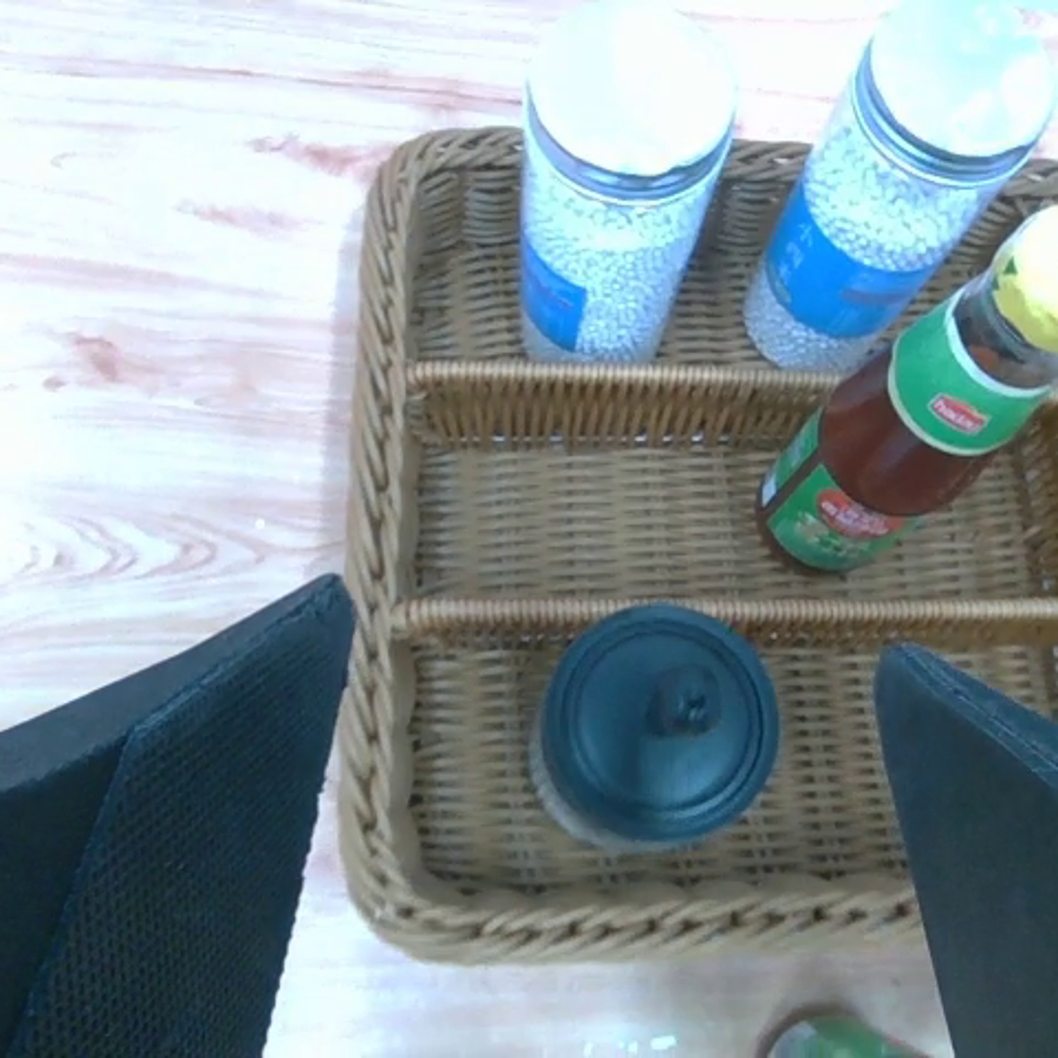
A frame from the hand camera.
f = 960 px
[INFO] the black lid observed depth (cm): 24.2
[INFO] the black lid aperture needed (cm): 6.1
